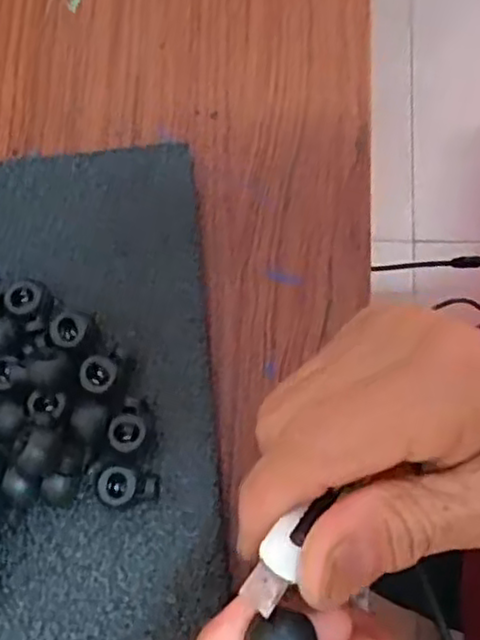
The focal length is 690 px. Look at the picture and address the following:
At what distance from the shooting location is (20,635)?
0.25m

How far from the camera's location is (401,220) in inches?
33.10

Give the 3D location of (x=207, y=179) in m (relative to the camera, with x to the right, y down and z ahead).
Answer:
(-0.014, -0.059, 0.298)

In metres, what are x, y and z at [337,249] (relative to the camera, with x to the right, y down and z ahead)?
(0.041, -0.029, 0.291)

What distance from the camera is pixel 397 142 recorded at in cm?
85.4

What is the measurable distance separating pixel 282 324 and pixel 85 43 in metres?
0.16

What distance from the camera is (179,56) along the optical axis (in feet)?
1.05

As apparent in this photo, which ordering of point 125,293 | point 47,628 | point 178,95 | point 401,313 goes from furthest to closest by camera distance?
1. point 178,95
2. point 125,293
3. point 47,628
4. point 401,313

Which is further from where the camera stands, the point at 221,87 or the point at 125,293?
the point at 221,87

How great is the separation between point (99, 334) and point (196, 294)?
41mm

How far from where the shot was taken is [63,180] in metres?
0.29

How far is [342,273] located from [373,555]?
145 millimetres

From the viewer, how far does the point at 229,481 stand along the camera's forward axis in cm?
26.2

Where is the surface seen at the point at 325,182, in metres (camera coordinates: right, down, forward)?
(0.036, -0.058, 0.297)

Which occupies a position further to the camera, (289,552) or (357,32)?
(357,32)

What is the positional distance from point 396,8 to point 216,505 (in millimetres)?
940

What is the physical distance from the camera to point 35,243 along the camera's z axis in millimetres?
287

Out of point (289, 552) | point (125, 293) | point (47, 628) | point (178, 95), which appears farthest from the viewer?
point (178, 95)

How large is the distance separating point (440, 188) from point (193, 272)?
63.4 centimetres

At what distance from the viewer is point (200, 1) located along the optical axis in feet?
1.07

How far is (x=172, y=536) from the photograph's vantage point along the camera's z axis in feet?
0.83
